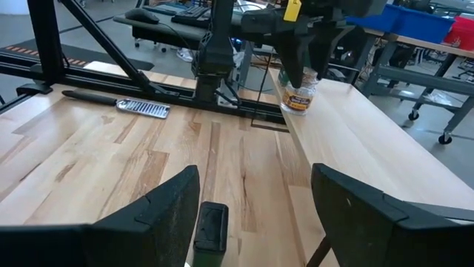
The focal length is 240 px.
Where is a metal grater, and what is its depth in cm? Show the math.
Location: (153, 110)
Edge pixels: (117, 102), (168, 112)
Size in the image = √((168 - 117)² + (112 - 102)²) = 52 px
Actual size ≈ 11.8 cm
Distance = focal length × actual size / size in the image = 240 × 11.8 / 52 = 54.5 cm
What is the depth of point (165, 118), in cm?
54.4
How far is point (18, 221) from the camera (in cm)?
28.5
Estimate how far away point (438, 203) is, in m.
0.237
